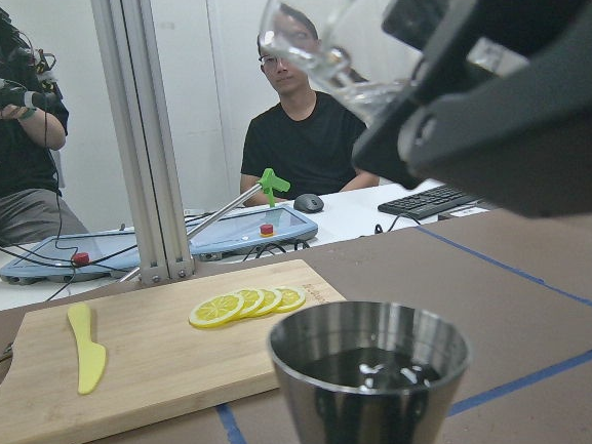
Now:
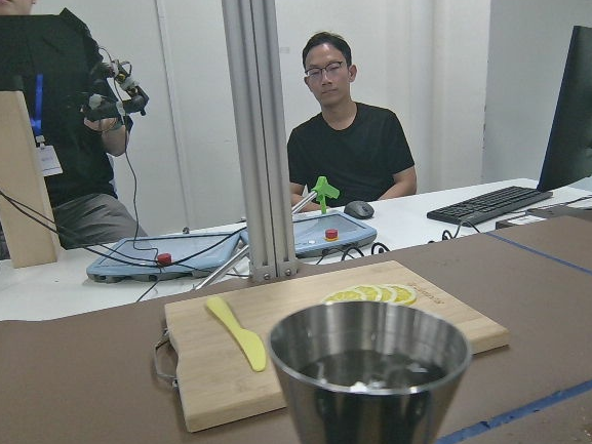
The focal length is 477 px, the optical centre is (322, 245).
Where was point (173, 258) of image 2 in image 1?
[91, 258]
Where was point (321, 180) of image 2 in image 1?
[268, 173]
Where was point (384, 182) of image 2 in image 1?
[344, 173]
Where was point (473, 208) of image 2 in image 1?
[426, 200]
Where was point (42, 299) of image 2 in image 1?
out of view
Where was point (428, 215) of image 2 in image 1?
[379, 208]
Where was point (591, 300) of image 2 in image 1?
[501, 302]
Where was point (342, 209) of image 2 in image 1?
[292, 203]
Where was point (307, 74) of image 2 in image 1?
[262, 61]
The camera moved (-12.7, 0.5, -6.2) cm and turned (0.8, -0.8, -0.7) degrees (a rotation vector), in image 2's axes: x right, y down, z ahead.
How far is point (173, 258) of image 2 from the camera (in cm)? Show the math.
In image 1: (91, 258)
Lens distortion: small
With the camera's turn undone = (91, 258) rotated by (-0.8, 0.8, 0.7) degrees = (99, 262)
Parallax in x = 99 - 173 = -74 px
Pixels from centre = 99 - 322 = -223 px
Depth = (focal length * move right - pixels from centre * move ahead) / parallax = (477 * (-12.7) - (-223) * (-6.2)) / (-74) = (-6057.9 - 1382.6) / (-74) = -7440.5 / (-74) = 100.5 cm
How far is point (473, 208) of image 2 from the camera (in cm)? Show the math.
In image 1: (426, 200)
Lens distortion: small
With the camera's turn undone = (426, 200) rotated by (-0.8, 0.8, 0.7) degrees = (433, 208)
Parallax in x = 433 - 473 = -40 px
Pixels from centre = 433 - 322 = 111 px
Depth = (focal length * move right - pixels from centre * move ahead) / parallax = (477 * (-12.7) - 111 * (-6.2)) / (-40) = (-6057.9 - (-688.2)) / (-40) = -5369.7 / (-40) = 134.2 cm
